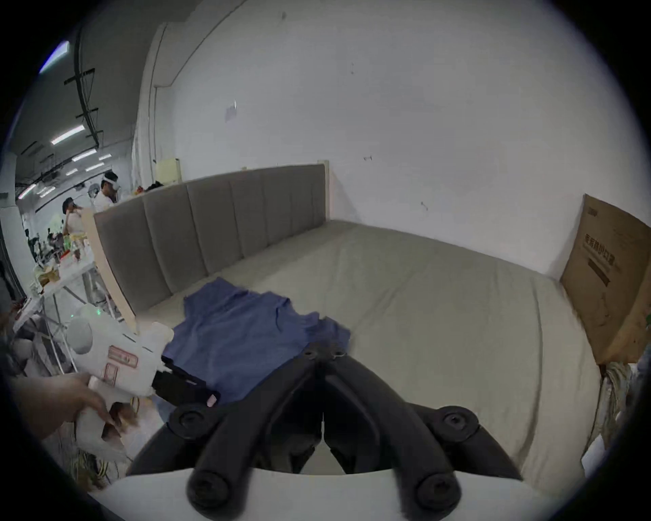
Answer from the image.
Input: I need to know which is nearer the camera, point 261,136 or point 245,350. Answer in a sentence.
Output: The nearer one is point 245,350.
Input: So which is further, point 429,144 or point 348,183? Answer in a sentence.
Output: My answer is point 348,183.
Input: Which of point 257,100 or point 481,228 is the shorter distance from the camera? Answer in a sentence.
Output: It's point 481,228.
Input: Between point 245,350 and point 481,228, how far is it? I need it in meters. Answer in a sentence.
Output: It's about 1.07m.
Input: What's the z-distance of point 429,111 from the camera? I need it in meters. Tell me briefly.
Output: About 0.64m.
